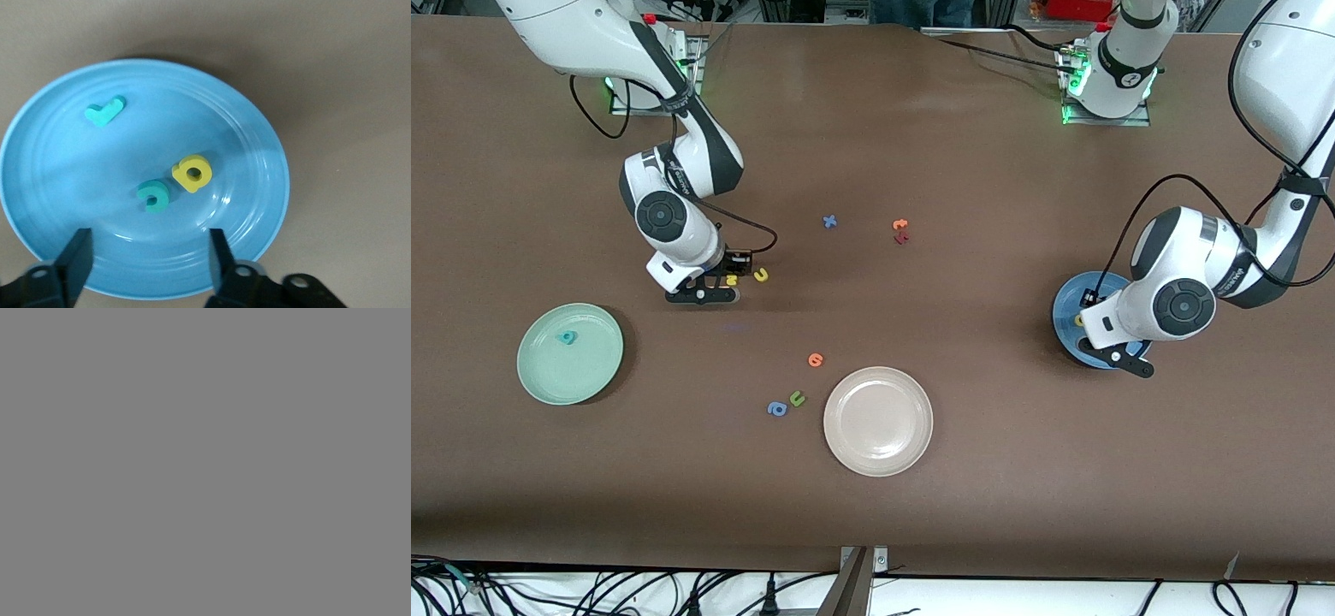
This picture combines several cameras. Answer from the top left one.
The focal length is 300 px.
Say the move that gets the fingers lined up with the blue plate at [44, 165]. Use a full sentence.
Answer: Pointing the fingers straight at the blue plate at [44, 165] calls for a shift of 7.7 cm left and 3.4 cm up.
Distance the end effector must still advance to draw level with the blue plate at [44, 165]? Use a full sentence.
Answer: The remaining forward travel before the fingers are even with the blue plate at [44, 165] is 4.6 cm.
